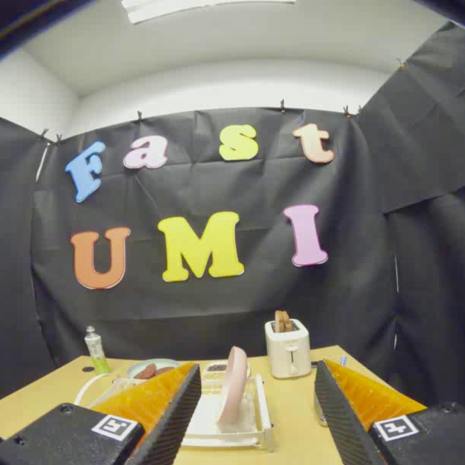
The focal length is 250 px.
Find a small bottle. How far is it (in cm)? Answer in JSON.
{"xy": [96, 349], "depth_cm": 67.4}
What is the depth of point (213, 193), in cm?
104.2
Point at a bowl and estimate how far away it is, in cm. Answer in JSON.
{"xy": [152, 367], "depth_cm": 78.4}
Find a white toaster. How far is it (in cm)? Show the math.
Position in the image: (288, 349)
Opposite edges: (266, 350), (309, 346)
Apparent span = sqrt((309 - 266)^2 + (350 - 346)^2) = 43 px
Physical span: about 13.1 cm
Depth = focal length * physical span / apparent span = 250 * 13.1 / 43 = 76.2 cm
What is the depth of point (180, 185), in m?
1.020
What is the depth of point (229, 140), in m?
1.061
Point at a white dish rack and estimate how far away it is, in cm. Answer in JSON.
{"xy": [206, 412], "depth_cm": 50.0}
